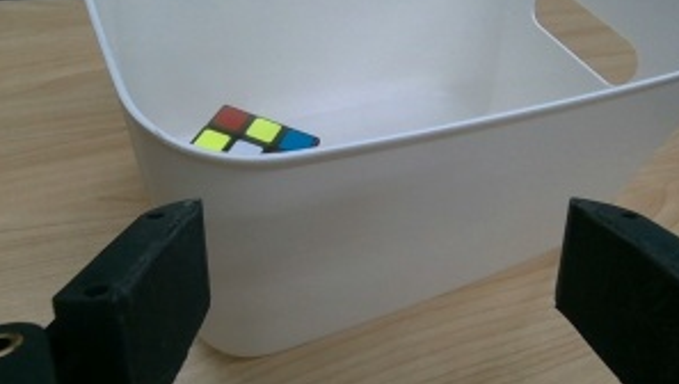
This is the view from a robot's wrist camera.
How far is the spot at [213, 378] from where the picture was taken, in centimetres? ~23.2 centimetres.
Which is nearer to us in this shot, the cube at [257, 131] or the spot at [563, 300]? The spot at [563, 300].
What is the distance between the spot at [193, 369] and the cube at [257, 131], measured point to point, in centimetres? ~12.0 centimetres.
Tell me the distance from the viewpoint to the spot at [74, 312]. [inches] ~2.6 inches.
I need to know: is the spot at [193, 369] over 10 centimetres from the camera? Yes.
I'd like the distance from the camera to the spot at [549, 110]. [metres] ~0.157 metres.
